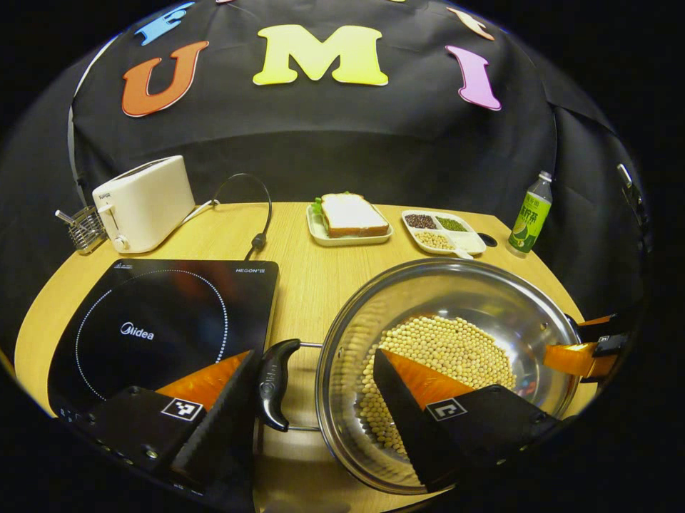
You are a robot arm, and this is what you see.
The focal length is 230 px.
### What's the z-distance of the steel pot @ column 498, row 296 from the camera (cm)? Number only.
21.6

### Which is the more distant of the black induction cooktop @ column 166, row 320 and the white toaster @ column 145, row 203?
white toaster

### From this vantage point, how far off is the sandwich plate @ column 350, row 218 (cm)? Number only.
37.8

### For the log: distance between pixel column 352, row 400 and the sandwich plate @ column 350, row 218 (cm)? Number only.
30.6

### Pixel column 190, row 372 and pixel column 424, row 104: how much farther off is the second one (cm)? Number only.
31.8

### How much distance separates the camera from pixel column 237, row 315 (cm)? Number only.
17.7

### Going by depth from the camera, is pixel column 335, row 129 the nearer one relative to pixel column 250, row 345? Yes or no?
no

### What's the depth of pixel column 352, row 400 in this frame (cm)? Number only.
14.9

